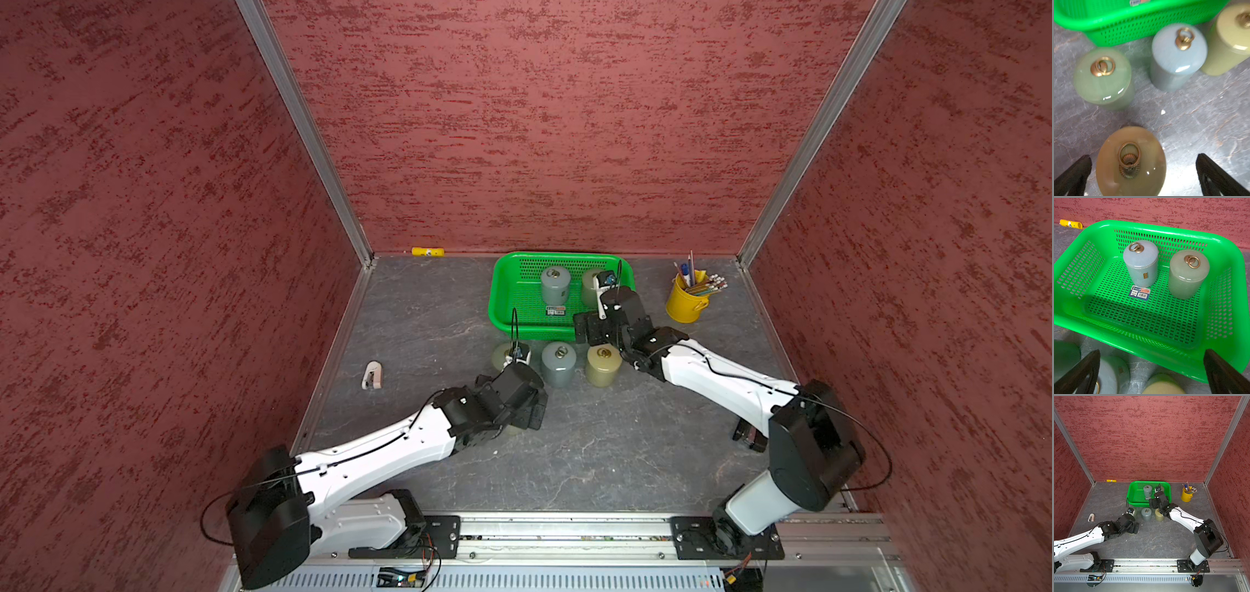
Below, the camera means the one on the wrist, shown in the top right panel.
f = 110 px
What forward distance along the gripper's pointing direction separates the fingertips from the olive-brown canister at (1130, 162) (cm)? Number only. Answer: 0.9
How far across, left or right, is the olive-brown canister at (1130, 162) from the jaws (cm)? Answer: left 1.3
